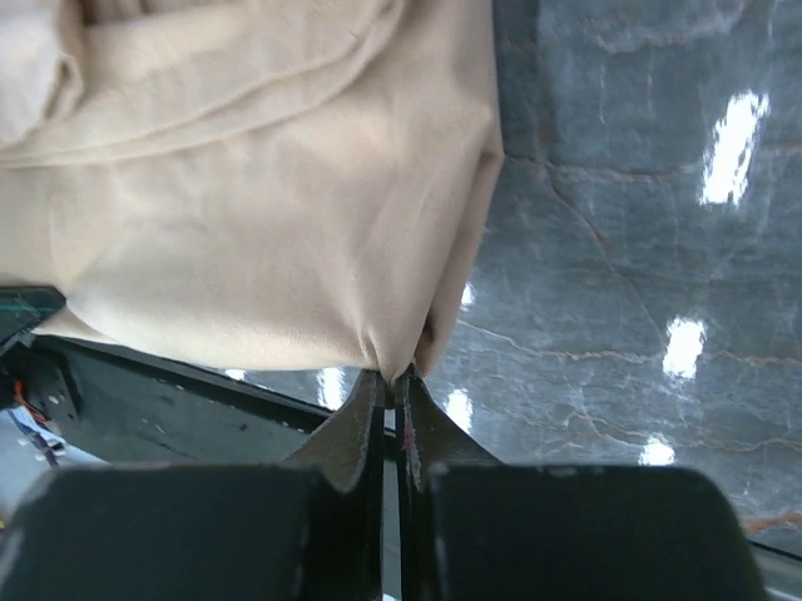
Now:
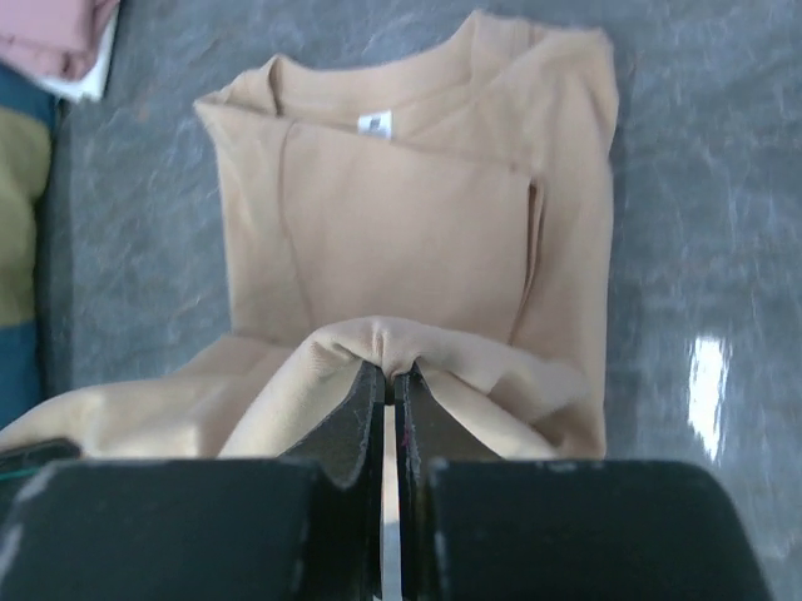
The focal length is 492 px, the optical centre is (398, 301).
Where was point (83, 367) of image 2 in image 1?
out of view
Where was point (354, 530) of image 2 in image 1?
on the gripper
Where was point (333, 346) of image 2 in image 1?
moved
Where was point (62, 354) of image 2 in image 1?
out of view
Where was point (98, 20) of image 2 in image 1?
out of view
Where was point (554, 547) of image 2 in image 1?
on the gripper
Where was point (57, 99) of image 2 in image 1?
out of view
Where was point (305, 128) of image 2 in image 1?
out of view
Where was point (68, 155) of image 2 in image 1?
out of view
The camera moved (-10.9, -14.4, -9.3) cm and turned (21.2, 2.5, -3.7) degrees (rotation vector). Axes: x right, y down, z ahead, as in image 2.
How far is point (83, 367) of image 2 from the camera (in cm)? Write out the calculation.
In image 1: out of view, so can't triangulate
Depth by eye ≈ 48.1 cm
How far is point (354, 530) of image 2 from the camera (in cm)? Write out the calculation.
In image 1: it moves with the camera, so can't triangulate
Depth by eye ≈ 5.1 cm
